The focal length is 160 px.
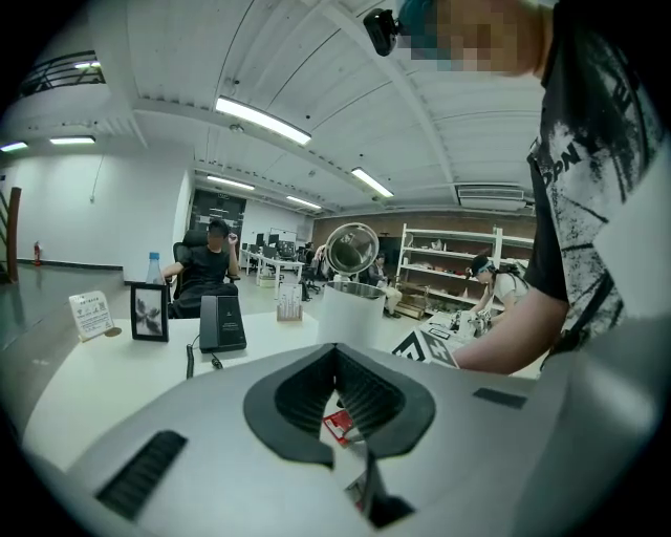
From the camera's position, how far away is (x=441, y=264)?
334.3 centimetres

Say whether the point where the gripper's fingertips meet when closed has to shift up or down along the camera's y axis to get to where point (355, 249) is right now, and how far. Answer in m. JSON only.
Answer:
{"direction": "up", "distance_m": 0.097}

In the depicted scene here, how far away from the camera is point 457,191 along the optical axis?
8.358 feet

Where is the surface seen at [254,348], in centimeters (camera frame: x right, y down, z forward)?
(-22.1, 22.7, 38.3)

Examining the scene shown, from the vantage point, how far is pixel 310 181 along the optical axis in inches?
152.41

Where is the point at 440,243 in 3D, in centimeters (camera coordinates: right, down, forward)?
(234.2, -51.1, 306.8)

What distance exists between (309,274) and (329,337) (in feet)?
11.824

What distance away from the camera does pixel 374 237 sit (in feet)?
1.195

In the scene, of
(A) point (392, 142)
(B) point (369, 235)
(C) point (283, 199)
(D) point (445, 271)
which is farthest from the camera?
(C) point (283, 199)

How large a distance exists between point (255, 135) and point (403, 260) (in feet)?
12.662

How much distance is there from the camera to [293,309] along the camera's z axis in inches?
23.91

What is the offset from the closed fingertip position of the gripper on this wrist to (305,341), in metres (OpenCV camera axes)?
(-0.100, 0.187, 0.369)

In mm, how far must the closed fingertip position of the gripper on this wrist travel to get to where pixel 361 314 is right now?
175

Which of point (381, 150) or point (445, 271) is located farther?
point (445, 271)

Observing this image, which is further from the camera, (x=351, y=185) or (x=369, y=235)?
(x=351, y=185)

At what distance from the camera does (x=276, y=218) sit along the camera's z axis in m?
4.970

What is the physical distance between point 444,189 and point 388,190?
1.296 meters

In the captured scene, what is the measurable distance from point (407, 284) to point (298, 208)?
4.001 meters

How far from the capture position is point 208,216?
13.259ft

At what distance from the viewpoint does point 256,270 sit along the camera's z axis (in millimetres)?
4969

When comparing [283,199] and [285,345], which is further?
[283,199]

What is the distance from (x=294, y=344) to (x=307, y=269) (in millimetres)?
3616

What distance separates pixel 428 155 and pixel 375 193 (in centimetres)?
168.6

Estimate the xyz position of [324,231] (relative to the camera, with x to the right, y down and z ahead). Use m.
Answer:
(-0.315, -1.181, 5.112)

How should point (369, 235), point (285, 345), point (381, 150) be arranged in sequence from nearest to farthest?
point (369, 235), point (285, 345), point (381, 150)

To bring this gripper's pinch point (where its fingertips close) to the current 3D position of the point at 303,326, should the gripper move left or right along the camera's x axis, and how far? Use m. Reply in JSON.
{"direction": "left", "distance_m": 0.123}

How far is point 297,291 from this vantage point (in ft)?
2.027
